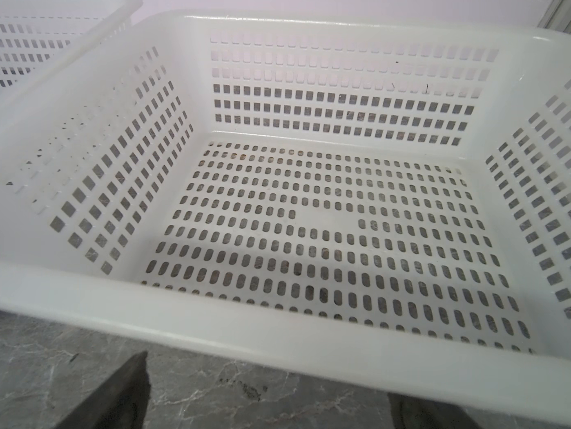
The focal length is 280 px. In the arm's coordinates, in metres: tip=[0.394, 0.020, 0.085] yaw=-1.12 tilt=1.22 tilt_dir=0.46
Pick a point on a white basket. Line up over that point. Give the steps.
White basket: pixel (386, 179)
Going straight down, the gripper lands at: (263, 369)
Gap right in the image ≈ 0.112 m
Gap up in the image ≈ 0.166 m
Image right, in the arm's axes = (cos(yaw), sin(yaw)) = (cos(-1.12), sin(-1.12)) = (0.436, -0.900)
Image up, in the arm's axes = (-sin(yaw), cos(yaw)) = (0.900, 0.436)
Move = gap right × image right + gap up × image up = 0.112 × (0.436, -0.900) + 0.166 × (0.900, 0.436) = (0.198, -0.028) m
Target = tip + move = (0.394, 0.020) + (0.198, -0.028) = (0.592, -0.008) m
Distance to move = √(0.198² + (-0.028)²) = 0.200 m
Lined up before moving (within 0.02 m)? 0.200 ≥ 0.02, so no
